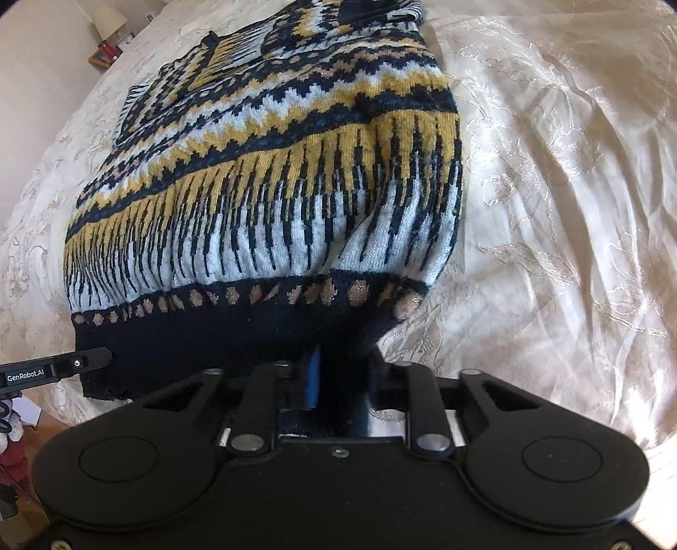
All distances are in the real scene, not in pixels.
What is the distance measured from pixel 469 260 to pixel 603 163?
0.322ft

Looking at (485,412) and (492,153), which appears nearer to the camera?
(485,412)

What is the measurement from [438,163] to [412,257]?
0.047 metres

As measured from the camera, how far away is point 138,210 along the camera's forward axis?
0.213 meters

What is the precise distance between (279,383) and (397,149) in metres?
0.119

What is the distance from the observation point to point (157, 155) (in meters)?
0.220

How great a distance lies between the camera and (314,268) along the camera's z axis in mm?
168

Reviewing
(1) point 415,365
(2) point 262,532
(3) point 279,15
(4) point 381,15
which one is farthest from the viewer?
(3) point 279,15

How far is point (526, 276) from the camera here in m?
0.133

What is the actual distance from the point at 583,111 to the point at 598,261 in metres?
0.090

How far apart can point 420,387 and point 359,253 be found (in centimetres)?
7.9

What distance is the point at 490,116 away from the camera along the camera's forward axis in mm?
145

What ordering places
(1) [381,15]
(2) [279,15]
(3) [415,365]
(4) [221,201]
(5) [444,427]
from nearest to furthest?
(5) [444,427], (3) [415,365], (4) [221,201], (1) [381,15], (2) [279,15]

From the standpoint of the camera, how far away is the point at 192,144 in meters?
0.209

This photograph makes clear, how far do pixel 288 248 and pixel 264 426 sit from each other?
0.115m

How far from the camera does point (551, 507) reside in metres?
0.032

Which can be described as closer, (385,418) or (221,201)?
(385,418)

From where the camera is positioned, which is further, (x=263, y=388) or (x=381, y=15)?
(x=381, y=15)

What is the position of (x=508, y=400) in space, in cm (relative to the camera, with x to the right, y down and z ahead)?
(4.5, 3.3, 7.3)

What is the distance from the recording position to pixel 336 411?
12.8cm

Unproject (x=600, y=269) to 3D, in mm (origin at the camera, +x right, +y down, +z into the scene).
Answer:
(128, -4, 118)

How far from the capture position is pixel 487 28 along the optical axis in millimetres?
174

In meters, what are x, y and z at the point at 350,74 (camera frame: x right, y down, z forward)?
(0.005, -0.130, 0.174)
